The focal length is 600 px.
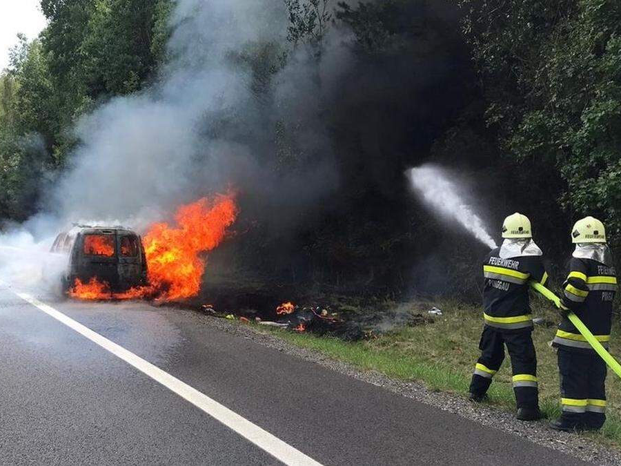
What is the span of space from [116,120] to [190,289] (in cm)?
975

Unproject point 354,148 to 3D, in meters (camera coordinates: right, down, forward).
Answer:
(1.13, -2.21, 15.75)

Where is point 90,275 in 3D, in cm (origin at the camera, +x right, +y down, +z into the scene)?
(-415, 79, 1110)

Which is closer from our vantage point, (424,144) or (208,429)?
(208,429)

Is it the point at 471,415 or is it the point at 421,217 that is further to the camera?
the point at 421,217

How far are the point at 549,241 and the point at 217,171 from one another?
31.5ft

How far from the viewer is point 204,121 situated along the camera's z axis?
58.3 ft

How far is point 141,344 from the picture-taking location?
7.01 metres

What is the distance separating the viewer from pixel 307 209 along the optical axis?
17.3 metres

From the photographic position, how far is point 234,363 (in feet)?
20.5

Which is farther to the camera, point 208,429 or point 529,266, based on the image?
point 529,266

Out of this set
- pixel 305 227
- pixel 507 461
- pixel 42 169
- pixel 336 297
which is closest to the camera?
pixel 507 461

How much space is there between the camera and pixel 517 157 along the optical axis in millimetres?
10911

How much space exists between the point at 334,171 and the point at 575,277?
11655 millimetres

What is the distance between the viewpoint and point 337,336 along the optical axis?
34.0ft

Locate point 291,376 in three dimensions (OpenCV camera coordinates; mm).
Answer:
(-187, 1397, 5847)

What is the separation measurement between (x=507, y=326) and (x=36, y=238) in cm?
2829

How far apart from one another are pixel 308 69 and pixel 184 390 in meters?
11.4

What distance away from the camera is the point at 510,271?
5216 mm

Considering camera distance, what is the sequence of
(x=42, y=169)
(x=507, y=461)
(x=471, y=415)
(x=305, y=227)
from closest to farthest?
(x=507, y=461)
(x=471, y=415)
(x=305, y=227)
(x=42, y=169)

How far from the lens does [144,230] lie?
57.2 feet

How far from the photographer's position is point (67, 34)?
99.6ft

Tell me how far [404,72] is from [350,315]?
6.11m
